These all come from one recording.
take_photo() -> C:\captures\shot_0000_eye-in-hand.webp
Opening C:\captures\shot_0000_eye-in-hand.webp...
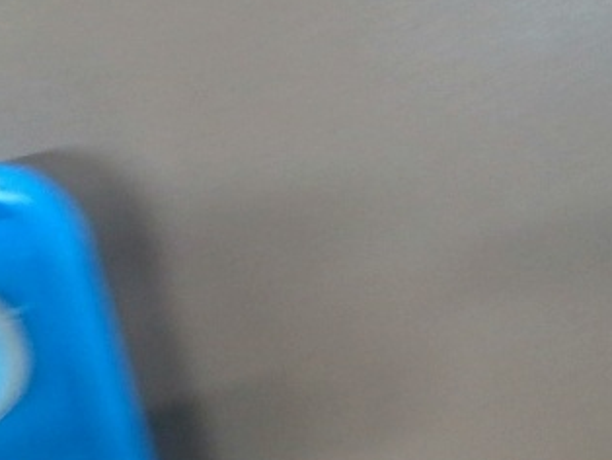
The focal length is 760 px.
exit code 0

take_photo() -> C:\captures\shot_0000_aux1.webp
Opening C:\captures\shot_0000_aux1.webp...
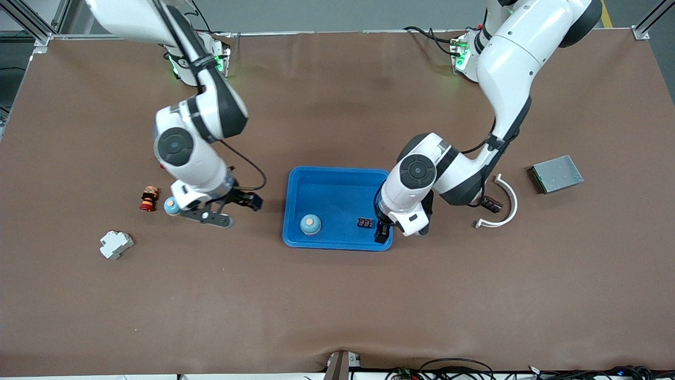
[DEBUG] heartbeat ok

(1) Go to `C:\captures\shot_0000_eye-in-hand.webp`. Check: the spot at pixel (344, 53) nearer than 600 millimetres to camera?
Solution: yes
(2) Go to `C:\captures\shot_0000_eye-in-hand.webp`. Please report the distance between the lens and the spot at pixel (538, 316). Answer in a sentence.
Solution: The spot at pixel (538, 316) sits about 313 millimetres away.
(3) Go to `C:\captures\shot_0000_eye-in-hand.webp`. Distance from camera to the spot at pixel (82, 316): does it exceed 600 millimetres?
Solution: no
